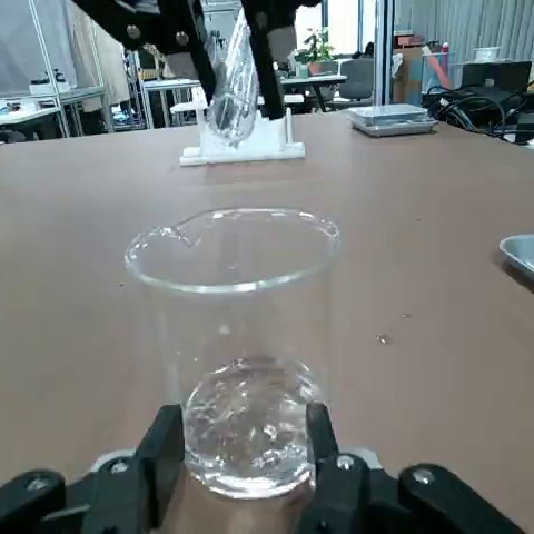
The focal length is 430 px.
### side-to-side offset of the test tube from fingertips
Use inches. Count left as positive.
+0.7

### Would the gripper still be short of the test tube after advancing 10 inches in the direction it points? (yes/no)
No.

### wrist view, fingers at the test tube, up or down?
up

